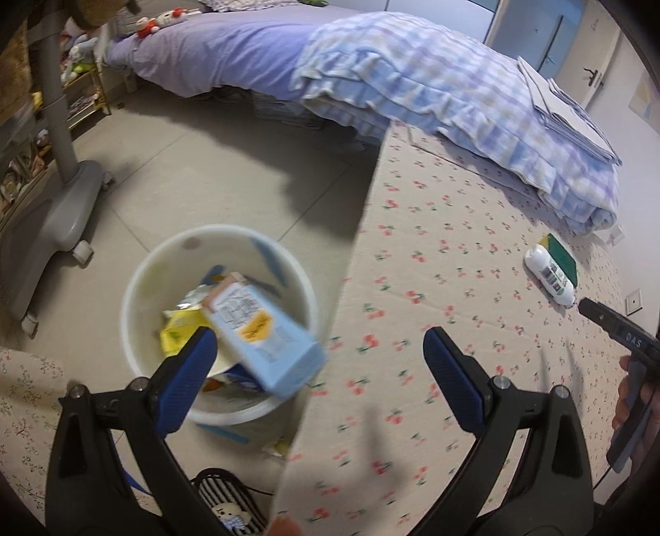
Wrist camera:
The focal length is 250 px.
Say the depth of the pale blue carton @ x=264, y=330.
18.1 cm.
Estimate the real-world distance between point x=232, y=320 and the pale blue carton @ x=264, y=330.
3.4 cm.
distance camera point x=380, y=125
44.7 cm.
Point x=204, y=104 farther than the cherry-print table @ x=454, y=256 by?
62.3 cm.
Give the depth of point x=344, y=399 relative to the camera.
17.5 cm.
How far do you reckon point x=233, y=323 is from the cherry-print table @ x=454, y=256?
23.5 cm.
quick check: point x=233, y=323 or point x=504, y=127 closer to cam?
Point x=233, y=323.
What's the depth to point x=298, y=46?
42.6 cm.
